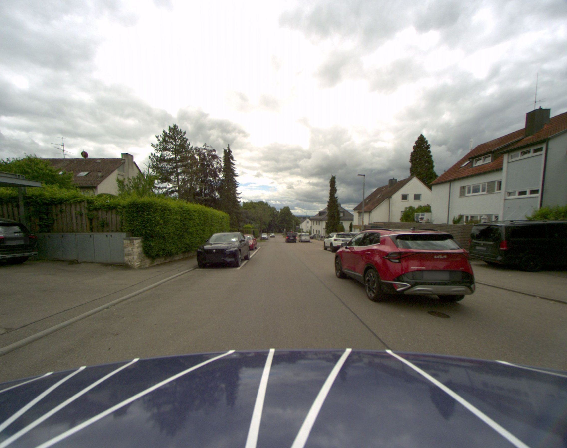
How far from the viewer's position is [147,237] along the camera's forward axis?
9.05 m

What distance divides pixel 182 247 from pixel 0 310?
7.61 meters

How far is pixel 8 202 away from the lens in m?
8.55

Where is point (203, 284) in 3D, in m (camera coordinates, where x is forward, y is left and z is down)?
(7.32, 2.67, 2.02)

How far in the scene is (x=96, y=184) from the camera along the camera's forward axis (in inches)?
1046

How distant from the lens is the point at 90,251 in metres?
8.63

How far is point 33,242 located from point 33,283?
2463 mm

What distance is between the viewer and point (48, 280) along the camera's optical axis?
22.1ft

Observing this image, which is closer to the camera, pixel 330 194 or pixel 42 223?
pixel 42 223

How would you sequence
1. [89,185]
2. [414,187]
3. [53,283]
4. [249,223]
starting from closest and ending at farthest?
[53,283], [89,185], [414,187], [249,223]

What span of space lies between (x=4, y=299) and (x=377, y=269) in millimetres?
8698

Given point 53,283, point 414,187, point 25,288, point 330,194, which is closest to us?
point 25,288

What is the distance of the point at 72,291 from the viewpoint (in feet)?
19.7

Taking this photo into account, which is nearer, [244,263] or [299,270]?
[299,270]

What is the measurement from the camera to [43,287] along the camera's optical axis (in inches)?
240

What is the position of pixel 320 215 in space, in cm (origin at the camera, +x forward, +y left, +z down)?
(7311, -1150, -245)

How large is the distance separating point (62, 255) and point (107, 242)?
1.87 m

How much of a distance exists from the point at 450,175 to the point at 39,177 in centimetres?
3754

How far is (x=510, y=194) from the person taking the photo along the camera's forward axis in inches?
668

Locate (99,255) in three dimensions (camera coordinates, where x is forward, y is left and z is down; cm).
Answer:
(864, 737, 127)

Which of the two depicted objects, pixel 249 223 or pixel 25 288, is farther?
pixel 249 223

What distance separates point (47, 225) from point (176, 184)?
28716mm

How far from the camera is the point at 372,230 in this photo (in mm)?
22509
